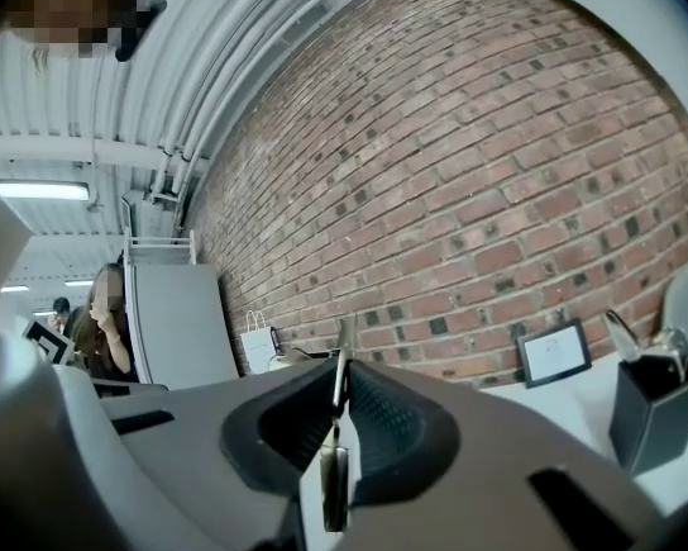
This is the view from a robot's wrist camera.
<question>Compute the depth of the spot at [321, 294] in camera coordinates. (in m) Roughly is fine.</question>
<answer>around 0.65 metres</answer>
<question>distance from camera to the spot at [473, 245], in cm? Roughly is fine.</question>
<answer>around 38 centimetres</answer>
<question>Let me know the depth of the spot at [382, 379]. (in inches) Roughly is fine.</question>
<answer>around 3 inches</answer>
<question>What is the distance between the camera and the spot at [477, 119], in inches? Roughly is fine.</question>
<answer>around 13 inches</answer>
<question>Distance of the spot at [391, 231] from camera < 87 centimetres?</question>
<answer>yes</answer>
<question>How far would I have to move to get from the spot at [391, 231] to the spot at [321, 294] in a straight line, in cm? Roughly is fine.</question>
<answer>around 32 centimetres</answer>
